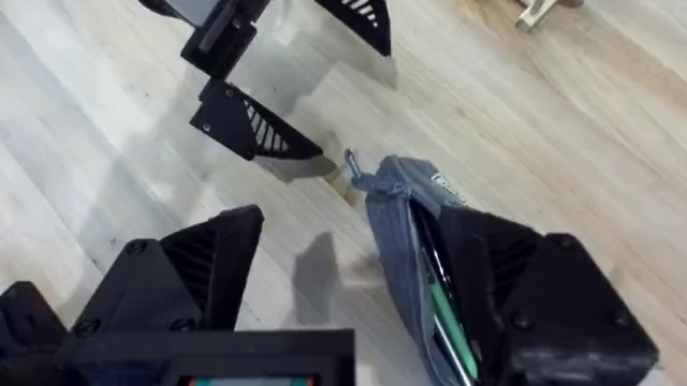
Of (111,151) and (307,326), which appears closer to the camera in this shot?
(307,326)

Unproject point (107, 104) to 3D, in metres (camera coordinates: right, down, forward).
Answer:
(-0.266, -0.092, 0.434)

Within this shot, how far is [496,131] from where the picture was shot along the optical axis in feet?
1.271

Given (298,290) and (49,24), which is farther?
(49,24)

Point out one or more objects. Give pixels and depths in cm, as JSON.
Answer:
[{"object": "pens", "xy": [442, 311], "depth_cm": 32.2}]

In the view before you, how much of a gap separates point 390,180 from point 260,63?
217 mm

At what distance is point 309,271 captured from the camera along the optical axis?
1.244 ft

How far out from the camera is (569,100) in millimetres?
387

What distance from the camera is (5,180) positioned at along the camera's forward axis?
1.406 ft

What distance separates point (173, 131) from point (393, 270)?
27.6cm

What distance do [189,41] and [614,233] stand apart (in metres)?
0.389

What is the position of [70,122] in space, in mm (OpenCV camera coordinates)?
(-308, -71, 434)

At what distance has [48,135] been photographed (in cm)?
43.4

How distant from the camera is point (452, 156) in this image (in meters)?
0.387

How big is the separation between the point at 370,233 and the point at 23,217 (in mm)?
371

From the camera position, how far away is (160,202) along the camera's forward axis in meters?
0.407

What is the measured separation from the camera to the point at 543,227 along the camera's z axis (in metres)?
0.366

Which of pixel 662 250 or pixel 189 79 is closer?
pixel 662 250
